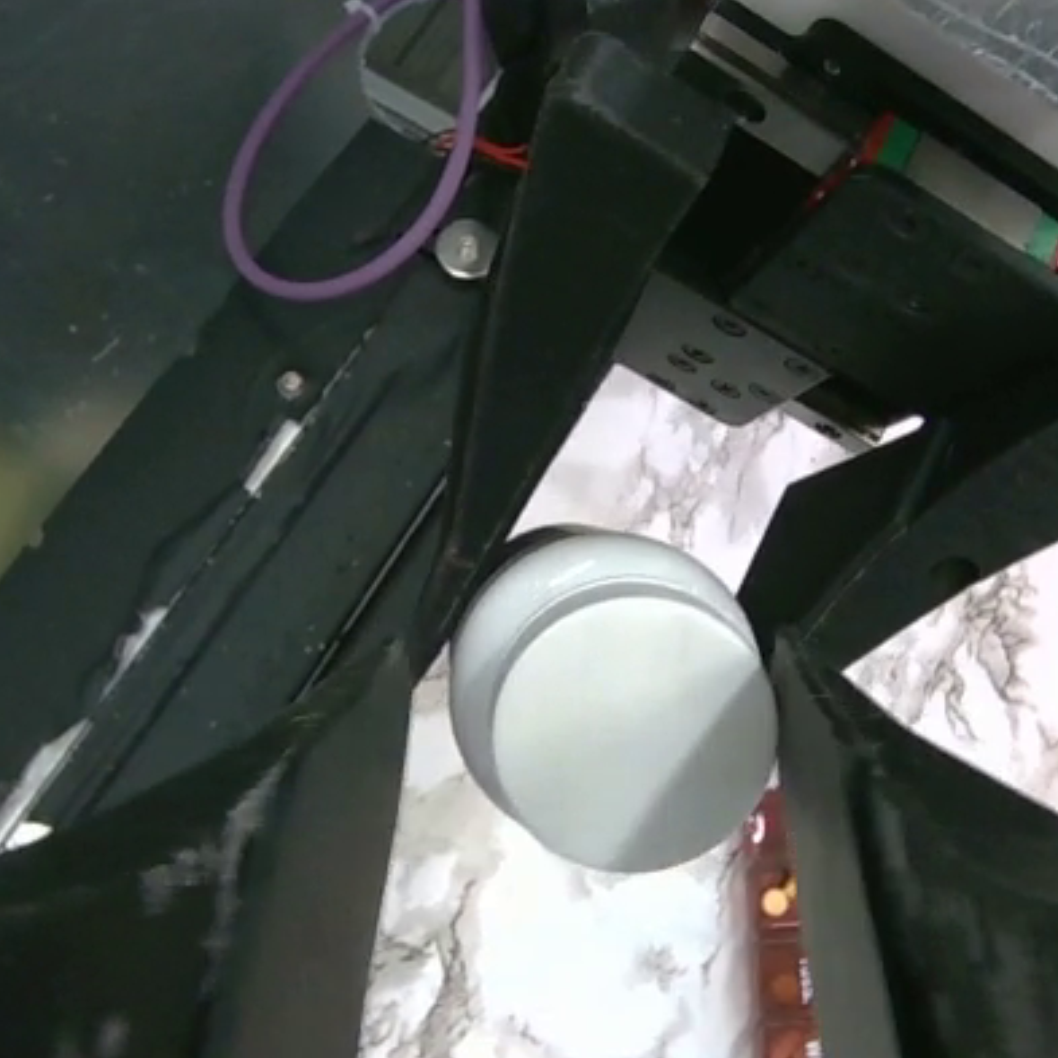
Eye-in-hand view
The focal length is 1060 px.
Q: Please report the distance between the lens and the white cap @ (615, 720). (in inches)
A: 5.5in
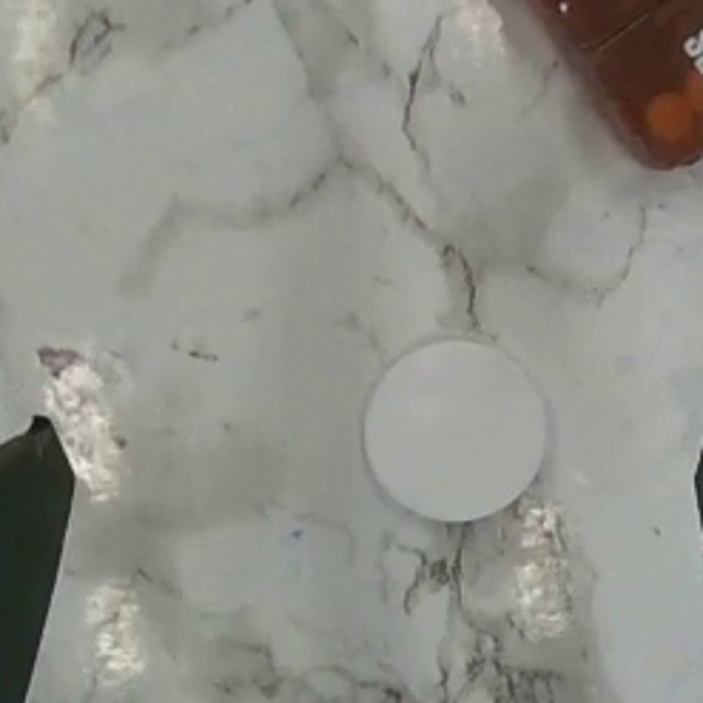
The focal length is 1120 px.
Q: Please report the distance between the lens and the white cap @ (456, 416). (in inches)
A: 9.3in
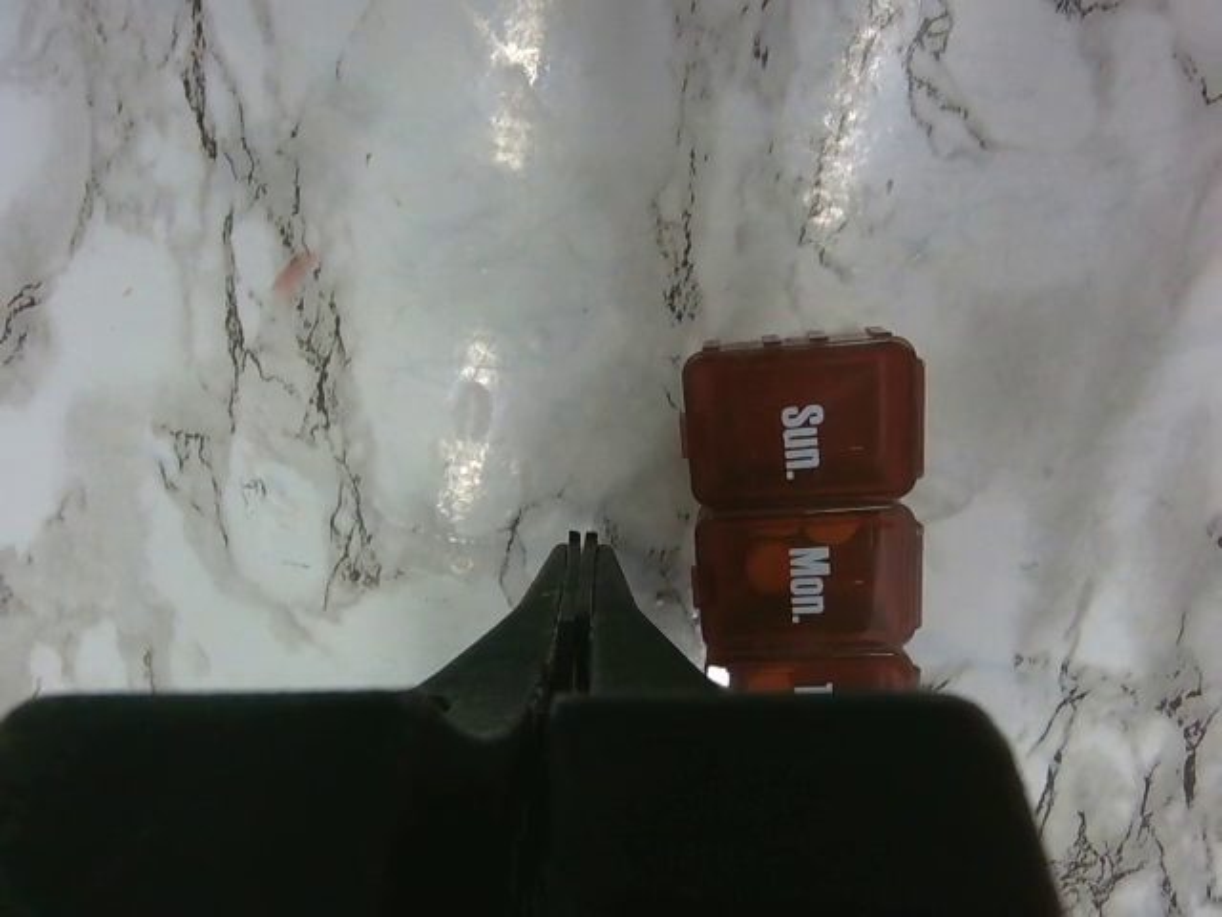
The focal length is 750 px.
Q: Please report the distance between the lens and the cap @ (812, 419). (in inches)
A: 4.9in
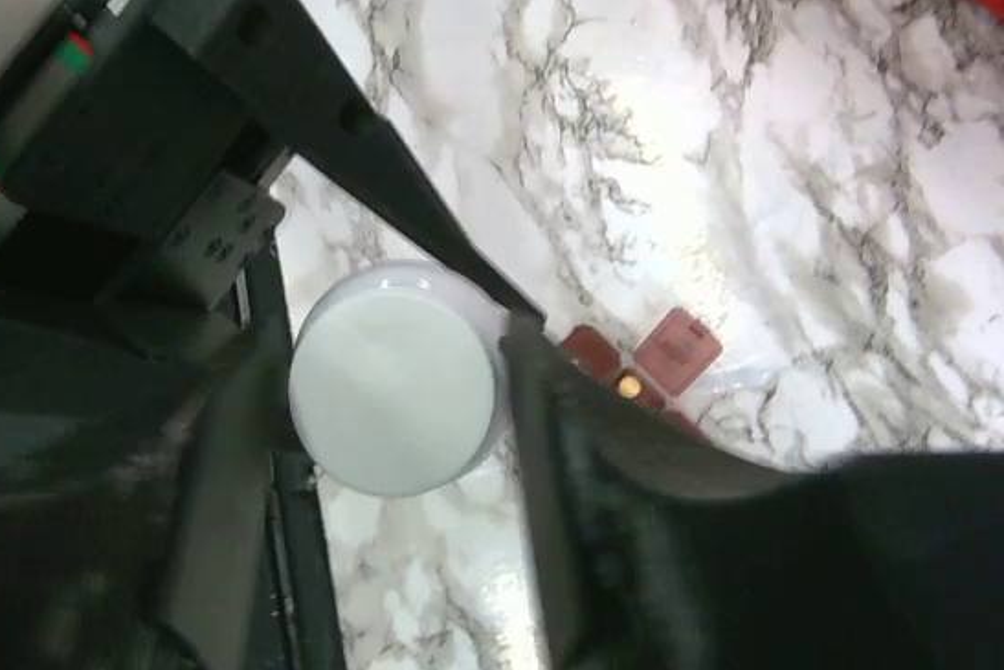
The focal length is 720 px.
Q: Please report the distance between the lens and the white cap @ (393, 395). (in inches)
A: 5.1in
